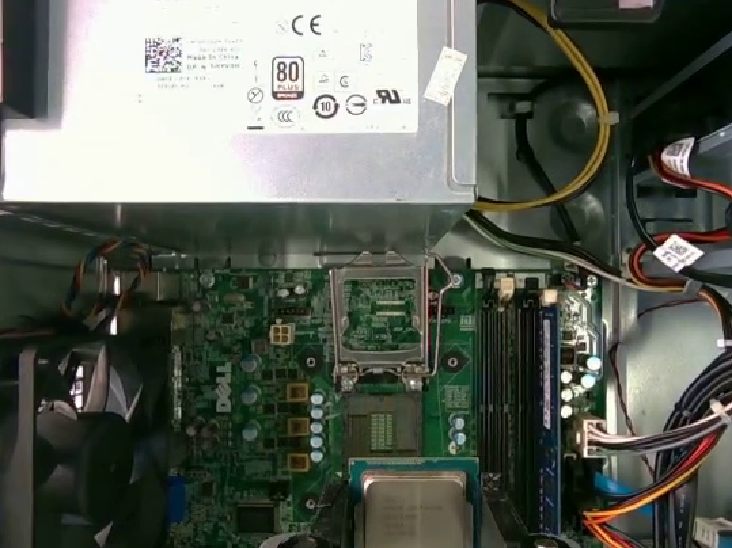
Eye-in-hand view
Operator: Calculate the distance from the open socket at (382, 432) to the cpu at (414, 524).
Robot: Just about 13.4 cm.
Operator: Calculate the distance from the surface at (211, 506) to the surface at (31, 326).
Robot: Just about 14.2 cm.
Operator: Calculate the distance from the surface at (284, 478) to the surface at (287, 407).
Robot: Just about 3.8 cm.
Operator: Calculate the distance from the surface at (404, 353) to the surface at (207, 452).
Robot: Just about 11.7 cm.
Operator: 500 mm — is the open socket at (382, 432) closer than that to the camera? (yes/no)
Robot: Yes
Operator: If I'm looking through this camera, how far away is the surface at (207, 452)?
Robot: 28.4 cm.
